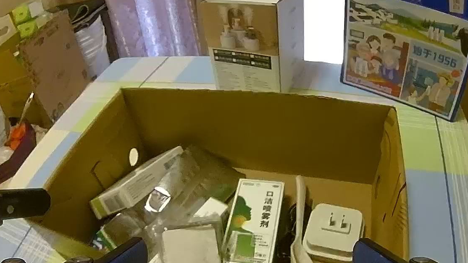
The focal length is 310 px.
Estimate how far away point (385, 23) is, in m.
0.430
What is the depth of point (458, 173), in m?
0.389
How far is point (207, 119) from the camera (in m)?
0.383
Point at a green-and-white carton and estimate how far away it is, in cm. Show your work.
Pixel: (253, 223)
Opposite edges: (227, 222), (278, 227)
Size in the image = sqrt((278 - 227)^2 + (227 - 222)^2) = 51 px
Actual size ≈ 5.6 cm
Depth = focal length * actual size / size in the image = 310 * 5.6 / 51 = 34.0 cm
